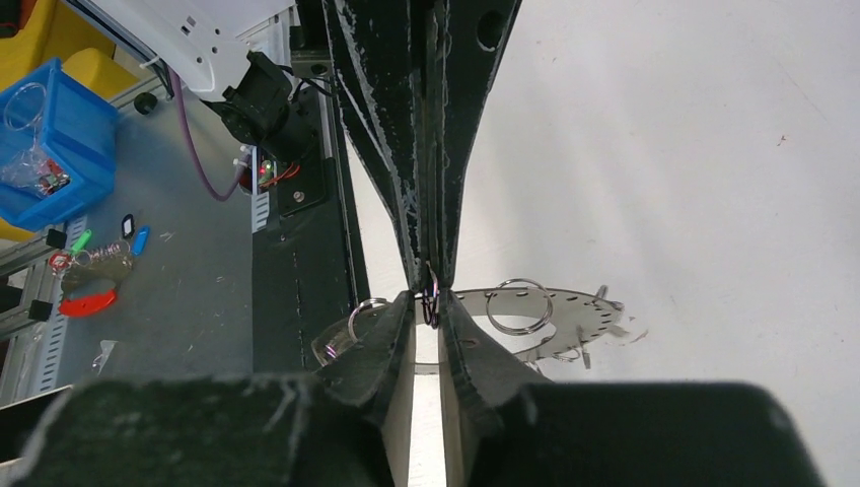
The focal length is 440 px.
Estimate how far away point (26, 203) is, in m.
0.708
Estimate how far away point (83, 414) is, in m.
0.032
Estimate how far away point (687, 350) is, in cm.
34.6
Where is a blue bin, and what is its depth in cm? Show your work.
Location: (79, 117)
Endpoints: (58, 59), (58, 222)
Span in the image = 222 - 59 = 163 px
True span: about 27.9 cm
Depth = focal length * true span / span in the image = 440 * 27.9 / 163 = 75.3 cm
